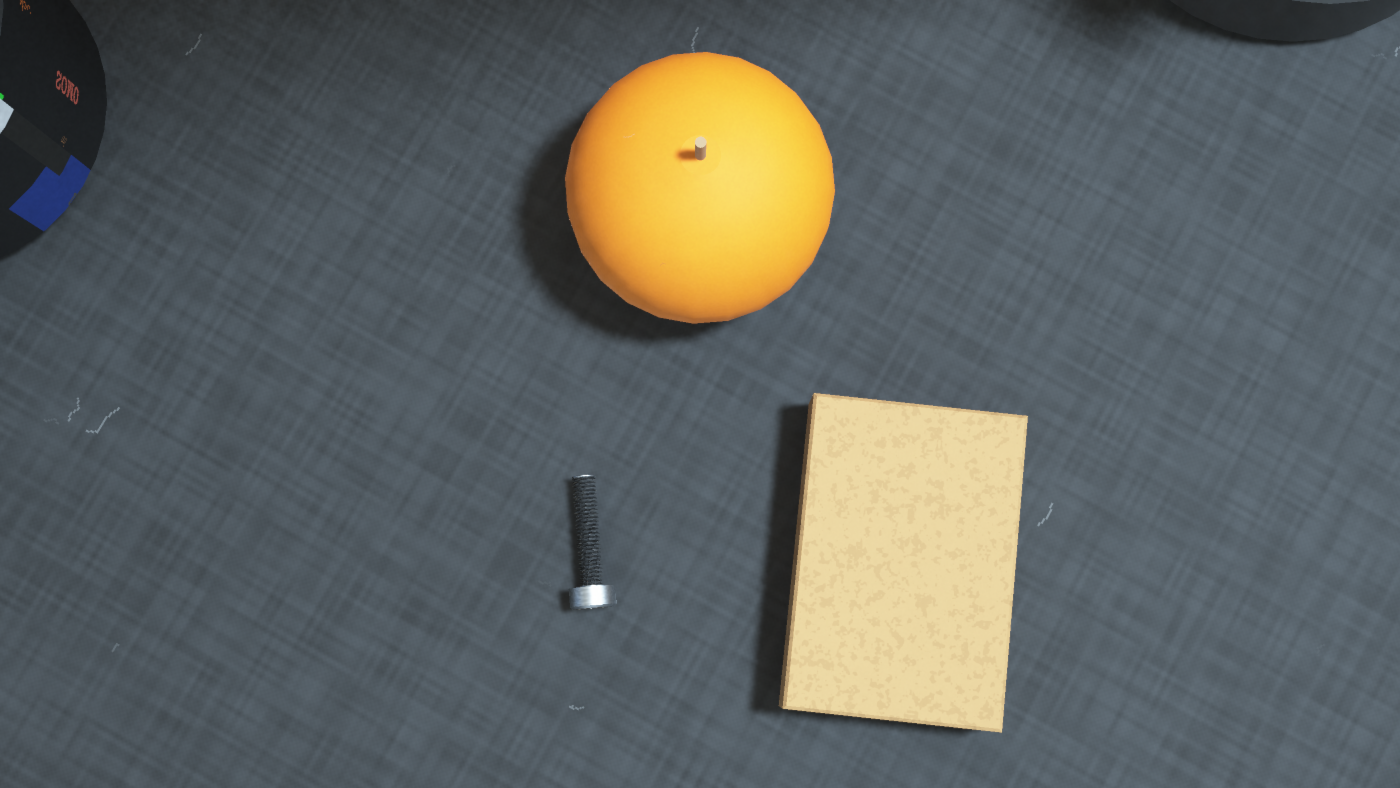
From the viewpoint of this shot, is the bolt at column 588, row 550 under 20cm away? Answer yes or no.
No
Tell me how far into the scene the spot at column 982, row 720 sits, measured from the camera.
Maybe 41.4cm.
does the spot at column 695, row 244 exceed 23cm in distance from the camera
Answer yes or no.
Yes
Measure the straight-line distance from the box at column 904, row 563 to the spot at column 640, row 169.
Looks like 11.2cm.
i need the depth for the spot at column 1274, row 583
Around 43.9cm.
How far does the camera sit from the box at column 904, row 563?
Around 41.9cm.
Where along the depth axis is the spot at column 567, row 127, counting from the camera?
45.5cm.
